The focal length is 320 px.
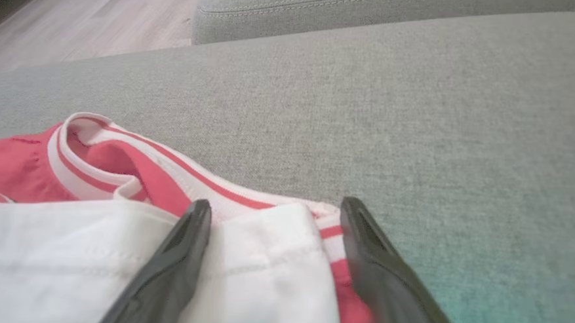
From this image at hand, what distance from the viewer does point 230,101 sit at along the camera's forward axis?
18.2 cm

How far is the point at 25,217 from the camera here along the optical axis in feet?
0.289

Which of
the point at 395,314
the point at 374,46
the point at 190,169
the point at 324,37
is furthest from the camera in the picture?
the point at 324,37

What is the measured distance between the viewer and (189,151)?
6.15 inches

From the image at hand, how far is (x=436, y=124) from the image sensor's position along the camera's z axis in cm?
14.2

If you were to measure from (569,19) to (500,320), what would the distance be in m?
0.208

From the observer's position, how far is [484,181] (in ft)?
0.389

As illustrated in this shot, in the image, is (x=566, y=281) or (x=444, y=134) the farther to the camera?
(x=444, y=134)

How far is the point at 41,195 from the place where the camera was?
14.0 centimetres

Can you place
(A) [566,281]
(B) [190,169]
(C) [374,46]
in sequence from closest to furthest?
(A) [566,281] < (B) [190,169] < (C) [374,46]

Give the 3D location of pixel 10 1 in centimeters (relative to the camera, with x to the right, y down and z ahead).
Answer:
(-180.9, -105.1, 202.5)

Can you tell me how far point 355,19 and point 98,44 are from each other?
4.066 ft

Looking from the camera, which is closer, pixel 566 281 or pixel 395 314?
pixel 395 314

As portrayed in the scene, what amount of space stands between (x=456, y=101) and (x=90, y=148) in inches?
6.68

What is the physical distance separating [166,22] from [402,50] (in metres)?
1.298

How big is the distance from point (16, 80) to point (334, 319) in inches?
14.02

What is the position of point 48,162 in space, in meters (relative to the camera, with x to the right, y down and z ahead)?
(-0.113, 0.000, 0.146)

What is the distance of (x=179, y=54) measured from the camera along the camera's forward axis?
26.2 centimetres

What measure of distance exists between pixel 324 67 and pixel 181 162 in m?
0.106

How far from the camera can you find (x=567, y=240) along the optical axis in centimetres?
10.0

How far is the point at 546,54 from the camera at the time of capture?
0.565ft

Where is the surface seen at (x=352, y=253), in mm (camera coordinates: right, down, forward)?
(18, 26, 89)

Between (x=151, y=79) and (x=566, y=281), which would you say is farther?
(x=151, y=79)
